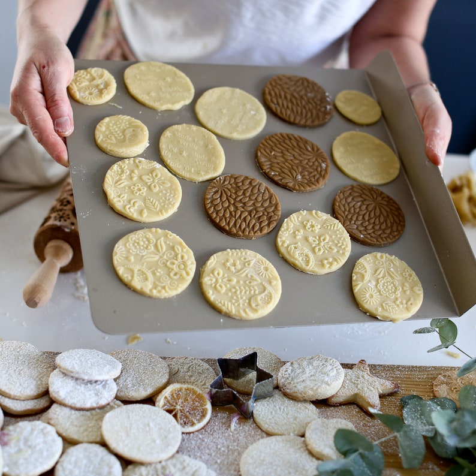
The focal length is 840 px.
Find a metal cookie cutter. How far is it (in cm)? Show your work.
Pixel: (238, 373)
Edge pixels: (211, 398), (265, 370)
Size in the image = √((265 − 211)² + (398 − 370)²) = 61 px
Actual size ≈ 5.5 cm
Distance = focal length × actual size / size in the image = 840 × 5.5 / 61 = 75.7 cm
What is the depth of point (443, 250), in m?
0.852
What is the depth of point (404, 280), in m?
0.827
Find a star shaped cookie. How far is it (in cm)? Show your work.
Pixel: (362, 388)
Edge pixels: (327, 398), (397, 385)
Size in the image = √((397 − 327)² + (398 − 385)²) = 71 px
Actual size ≈ 6.8 cm
Distance = focal length × actual size / size in the image = 840 × 6.8 / 71 = 80.5 cm
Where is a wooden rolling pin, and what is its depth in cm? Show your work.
Pixel: (54, 248)
Edge pixels: (36, 307), (70, 177)
Size in the image = √((70 − 36)² + (307 − 177)²) = 134 px
Actual size ≈ 14.1 cm
Distance = focal length × actual size / size in the image = 840 × 14.1 / 134 = 88.4 cm
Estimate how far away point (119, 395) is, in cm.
75.1
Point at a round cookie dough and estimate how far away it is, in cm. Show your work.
Pixel: (154, 262)
Edge pixels: (113, 250), (193, 273)
Size in the image = √((193 − 113)² + (273 − 250)²) = 83 px
Actual size ≈ 7.8 cm
Distance = focal length × actual size / size in the image = 840 × 7.8 / 83 = 78.9 cm
